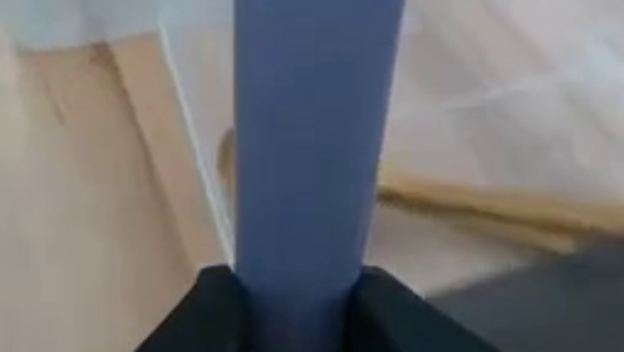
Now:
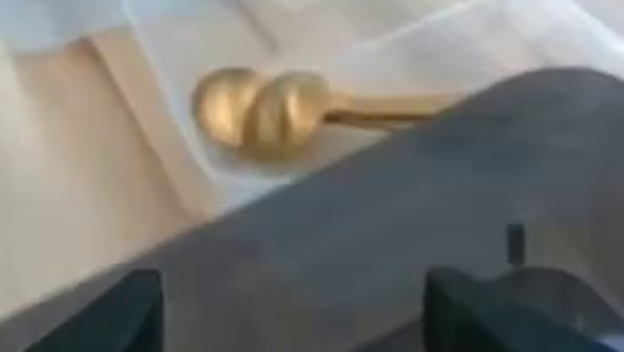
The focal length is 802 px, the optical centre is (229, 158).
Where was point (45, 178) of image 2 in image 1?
[33, 204]
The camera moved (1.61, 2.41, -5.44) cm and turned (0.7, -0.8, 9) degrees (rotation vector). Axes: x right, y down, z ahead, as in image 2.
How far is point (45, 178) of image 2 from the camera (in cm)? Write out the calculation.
Match in image 1: (33, 204)
Lens distortion: small
Corrected for the turn = (33, 204) rotated by (-0.7, 0.8, -9) degrees = (55, 243)
Parallax in y = 243 - 178 = 65 px
Pixels from centre = 243 - 158 = 85 px
Depth = (focal length * move down - pixels from centre * move ahead) / parallax = (802 * 2.41 - 85 * (-5.44)) / 65 = (1932.82 - (-462.4)) / 65 = 2395.22 / 65 = 36.8 cm
